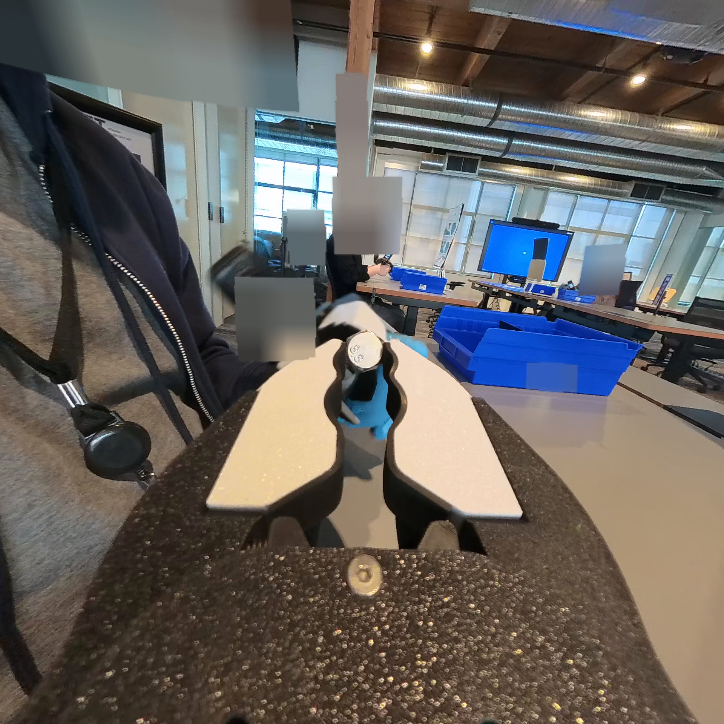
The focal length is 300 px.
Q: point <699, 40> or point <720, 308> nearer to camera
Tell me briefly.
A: Point <699, 40>, I think.
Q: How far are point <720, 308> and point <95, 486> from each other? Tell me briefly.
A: ~17.9 ft
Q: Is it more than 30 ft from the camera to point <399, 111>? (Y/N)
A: N
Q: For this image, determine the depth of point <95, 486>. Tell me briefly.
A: 0.6 ft.
